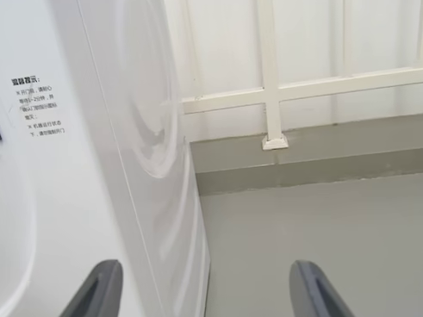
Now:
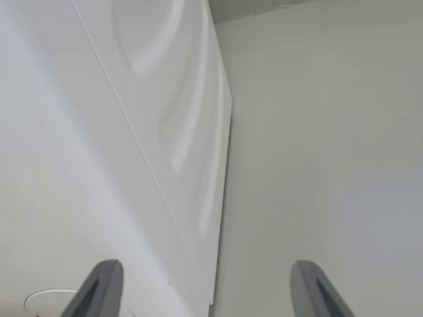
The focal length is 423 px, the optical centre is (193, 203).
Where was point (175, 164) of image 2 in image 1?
[176, 310]
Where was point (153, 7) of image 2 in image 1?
[172, 210]
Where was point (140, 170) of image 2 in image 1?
[160, 314]
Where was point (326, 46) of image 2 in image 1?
[282, 223]
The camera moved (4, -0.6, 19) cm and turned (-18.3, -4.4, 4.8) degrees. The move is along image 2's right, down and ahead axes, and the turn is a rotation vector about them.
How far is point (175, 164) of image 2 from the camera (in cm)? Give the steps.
Same point in image 1: (176, 310)
Lens distortion: small
Without the rotation = (176, 310) rotated by (18.3, 4.4, -4.8) degrees = (212, 172)
Shift in x = 212 − 175 = 37 px
Pixels from centre = 212 − 193 = 19 px
Depth = (focal length × move right − pixels from centre × move ahead) ÷ shift = (423 × 4 − 19 × 19) ÷ 37 = (1692 − 361) ÷ 37 = 1331 ÷ 37 = 36.0 cm
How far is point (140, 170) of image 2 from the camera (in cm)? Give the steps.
Same point in image 1: (160, 314)
Lens distortion: small
Without the rotation = (160, 314) rotated by (18.3, 4.4, -4.8) degrees = (197, 177)
Shift in x = 197 − 140 = 57 px
Pixels from centre = 197 − 193 = 4 px
Depth = (focal length × move right − pixels from centre × move ahead) ÷ shift = (423 × 4 − 4 × 19) ÷ 57 = (1692 − 76) ÷ 57 = 1616 ÷ 57 = 28.4 cm
